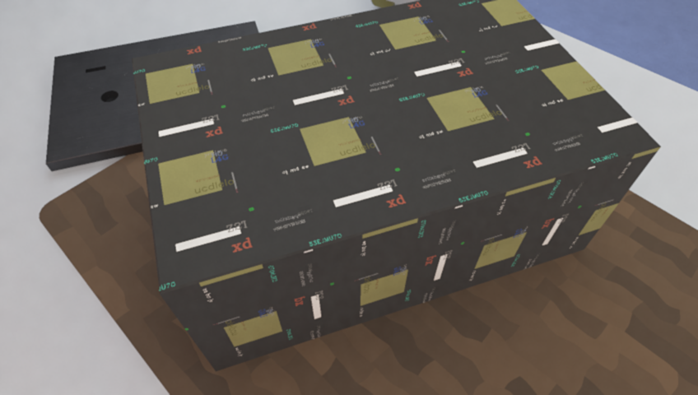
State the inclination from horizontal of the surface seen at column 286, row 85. 0 deg
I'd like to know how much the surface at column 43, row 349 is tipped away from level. 0 deg
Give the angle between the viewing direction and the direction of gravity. 37 deg
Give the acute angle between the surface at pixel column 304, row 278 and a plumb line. 0 deg
